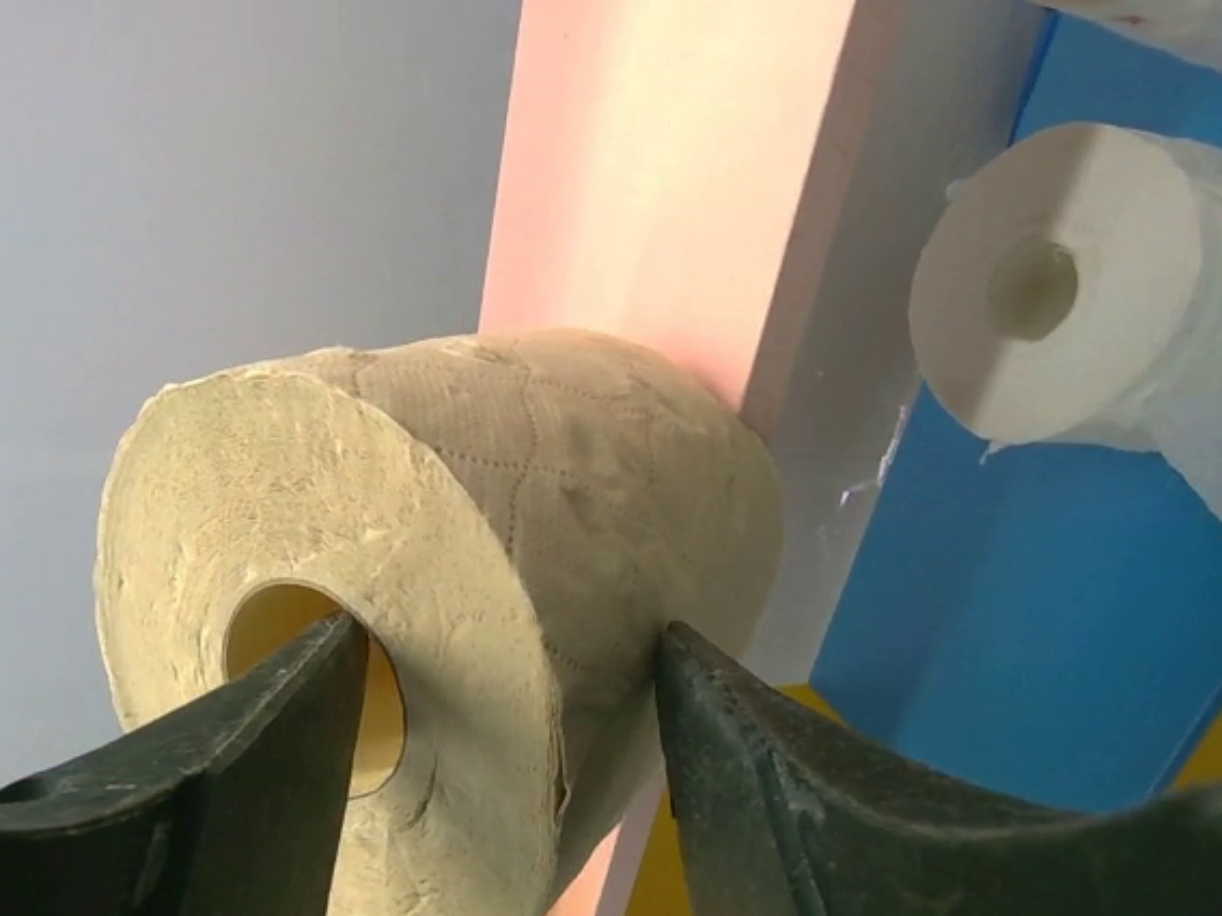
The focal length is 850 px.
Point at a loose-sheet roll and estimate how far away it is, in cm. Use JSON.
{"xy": [516, 505], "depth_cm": 12.5}
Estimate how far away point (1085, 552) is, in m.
0.382
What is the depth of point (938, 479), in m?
0.459
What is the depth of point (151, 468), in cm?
14.9
